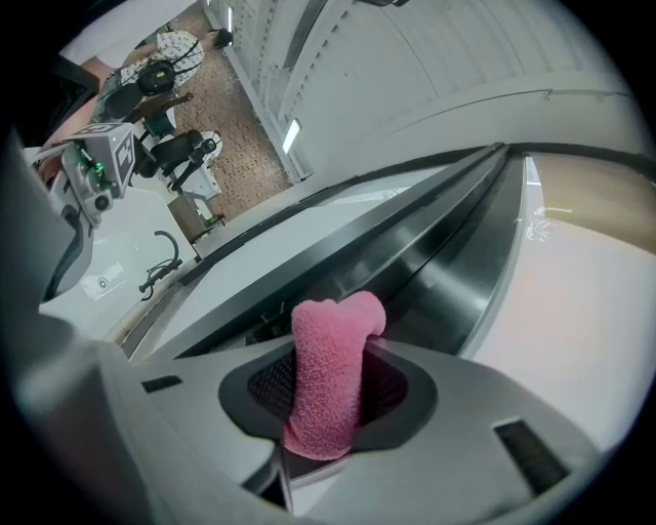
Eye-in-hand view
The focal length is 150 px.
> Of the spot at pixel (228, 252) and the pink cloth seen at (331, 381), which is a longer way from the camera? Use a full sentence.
Given the spot at pixel (228, 252) and the pink cloth seen at (331, 381), the farther one from the lens is the spot at pixel (228, 252).
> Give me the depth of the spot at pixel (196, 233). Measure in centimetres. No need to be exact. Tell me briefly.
The spot at pixel (196, 233) sits 127 centimetres from the camera.
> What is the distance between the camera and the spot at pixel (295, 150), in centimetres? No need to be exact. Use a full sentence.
The z-distance from the camera to the spot at pixel (295, 150) is 286 centimetres.
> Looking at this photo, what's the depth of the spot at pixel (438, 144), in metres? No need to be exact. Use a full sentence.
The camera sees the spot at pixel (438, 144) at a depth of 0.81 metres.
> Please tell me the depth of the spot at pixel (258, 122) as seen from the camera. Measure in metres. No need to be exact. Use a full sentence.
The estimated depth of the spot at pixel (258, 122) from the camera is 2.68 metres.
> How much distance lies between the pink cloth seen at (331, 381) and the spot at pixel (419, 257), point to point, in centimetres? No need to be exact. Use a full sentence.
Taking depth into account, the pink cloth seen at (331, 381) and the spot at pixel (419, 257) are 13 centimetres apart.
